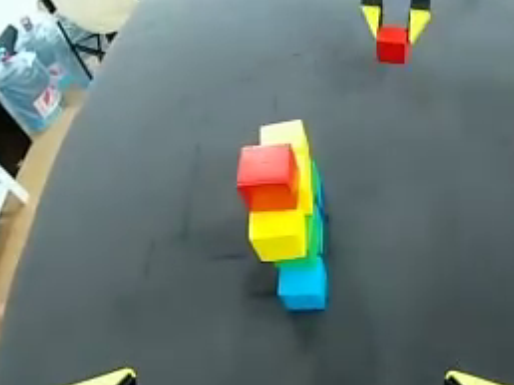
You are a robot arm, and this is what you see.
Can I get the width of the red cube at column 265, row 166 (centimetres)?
Roughly 3.4 cm
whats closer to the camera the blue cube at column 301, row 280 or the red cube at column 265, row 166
The red cube
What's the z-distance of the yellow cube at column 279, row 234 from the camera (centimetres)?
Roughly 25.0 cm
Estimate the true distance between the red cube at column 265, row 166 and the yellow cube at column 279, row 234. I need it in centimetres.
Roughly 4.1 cm
